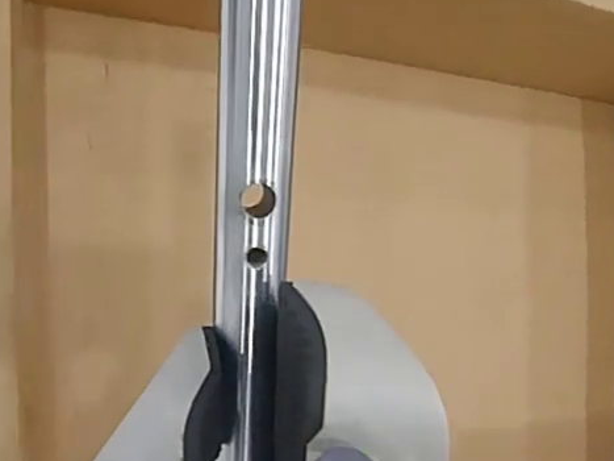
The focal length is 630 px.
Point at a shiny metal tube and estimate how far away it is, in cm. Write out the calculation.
Position in the image: (262, 102)
Endpoints: (216, 253), (286, 256)
Size in the image = √((286 - 216)² + (256 - 253)²) = 70 px
Physical size ≈ 1.2 cm
Depth = focal length × physical size / size in the image = 630 × 1.2 / 70 = 10.8 cm
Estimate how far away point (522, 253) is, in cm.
32.2
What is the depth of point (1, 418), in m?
0.18
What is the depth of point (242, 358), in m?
0.12
